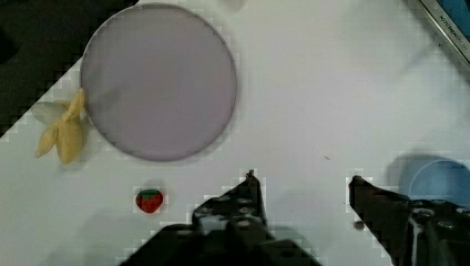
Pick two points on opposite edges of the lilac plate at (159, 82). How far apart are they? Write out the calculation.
Physical size ≈ 23.8 cm
Edge pixels: (81, 82), (236, 82)
Apparent size = 236 - 81 = 155 px
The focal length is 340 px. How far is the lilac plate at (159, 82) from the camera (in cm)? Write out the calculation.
Depth = focal length · physical size / apparent size = 340 · 23.8 / 155 = 52.2 cm
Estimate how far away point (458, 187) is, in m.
0.554
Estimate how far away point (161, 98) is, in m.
0.537
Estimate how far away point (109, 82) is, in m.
0.531
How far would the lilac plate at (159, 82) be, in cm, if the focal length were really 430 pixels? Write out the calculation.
Depth = focal length · physical size / apparent size = 430 · 23.8 / 155 = 66.0 cm
